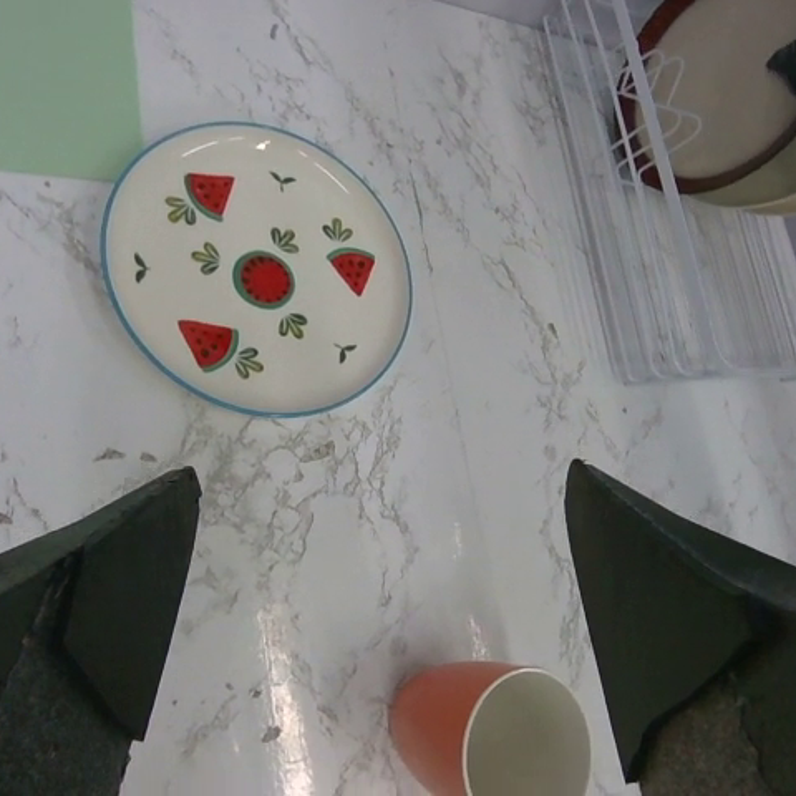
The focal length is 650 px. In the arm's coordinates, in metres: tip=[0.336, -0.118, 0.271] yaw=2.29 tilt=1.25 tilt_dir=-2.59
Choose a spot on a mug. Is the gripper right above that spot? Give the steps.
Mug: at (470, 717)
Where the gripper would land: (185, 567)
Error right in the image ≈ 0.125 m
Error up in the image ≈ -0.075 m
Image right, in the arm's axes = (cos(yaw), sin(yaw)) = (cos(2.29), sin(2.29)) = (-0.659, 0.752)
Image up, in the arm's axes = (-sin(yaw), cos(yaw)) = (-0.752, -0.659)
Move = error right × image right + error up × image up = 0.125 × (-0.659, 0.752) + (-0.075) × (-0.752, -0.659) = (-0.026, 0.143) m
Goal = tip + move = (0.336, -0.118) + (-0.026, 0.143) = (0.310, 0.025) m
Distance to move = √((-0.026)² + 0.143²) = 0.145 m
Lined up (within 0.02 m)? 0.145 ≥ 0.02, so no
